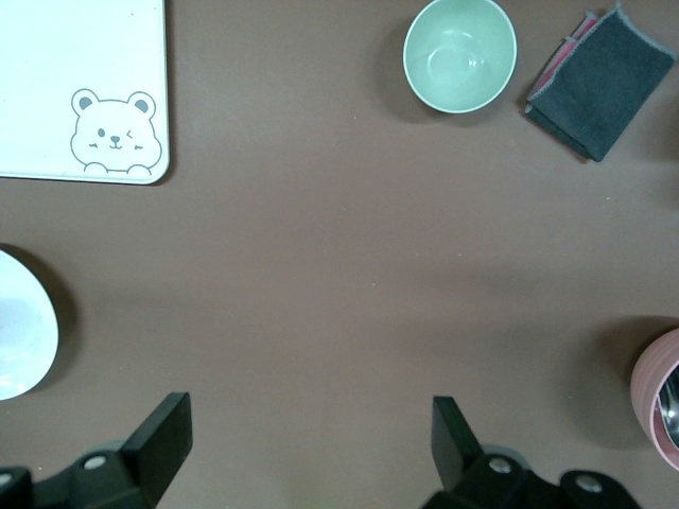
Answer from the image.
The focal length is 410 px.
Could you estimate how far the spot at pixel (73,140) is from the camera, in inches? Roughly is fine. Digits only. 20
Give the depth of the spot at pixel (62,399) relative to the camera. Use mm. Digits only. 585
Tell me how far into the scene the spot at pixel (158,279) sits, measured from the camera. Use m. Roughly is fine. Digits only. 0.54
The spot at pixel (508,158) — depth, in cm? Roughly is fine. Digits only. 50
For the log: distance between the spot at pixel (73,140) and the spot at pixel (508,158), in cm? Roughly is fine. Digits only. 54
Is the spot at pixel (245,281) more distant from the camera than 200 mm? Yes.
